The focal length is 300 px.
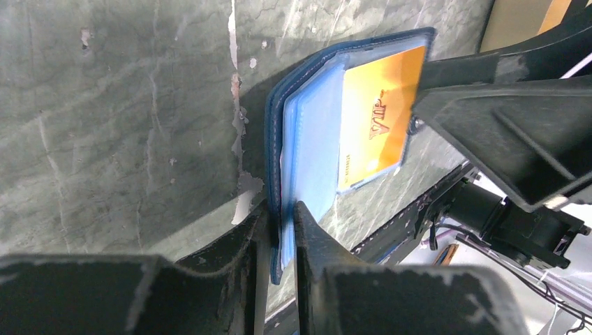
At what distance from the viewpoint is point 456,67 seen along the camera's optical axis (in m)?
0.172

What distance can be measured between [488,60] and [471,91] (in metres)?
0.050

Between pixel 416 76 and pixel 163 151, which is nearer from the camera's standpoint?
pixel 163 151

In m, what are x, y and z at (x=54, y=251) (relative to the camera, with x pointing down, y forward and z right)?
(0.029, 0.105, -0.085)

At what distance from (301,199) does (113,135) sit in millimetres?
82

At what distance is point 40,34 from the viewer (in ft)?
0.255

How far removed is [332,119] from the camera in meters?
0.141

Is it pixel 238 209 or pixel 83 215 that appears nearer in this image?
pixel 83 215

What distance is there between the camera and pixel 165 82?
105 millimetres

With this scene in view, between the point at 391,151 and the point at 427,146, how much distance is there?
14.5cm

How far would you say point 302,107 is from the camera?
111 millimetres

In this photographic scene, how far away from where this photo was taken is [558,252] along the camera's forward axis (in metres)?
0.353

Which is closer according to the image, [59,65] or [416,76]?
[59,65]

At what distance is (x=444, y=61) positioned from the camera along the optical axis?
0.566 ft

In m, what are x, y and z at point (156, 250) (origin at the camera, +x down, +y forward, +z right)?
(0.036, 0.135, -0.062)

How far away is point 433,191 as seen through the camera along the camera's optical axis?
41.3cm

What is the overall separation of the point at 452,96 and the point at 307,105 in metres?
0.075

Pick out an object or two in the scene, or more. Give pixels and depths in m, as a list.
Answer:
- card holder (308, 160): 0.135 m
- orange card (373, 118): 0.167 m
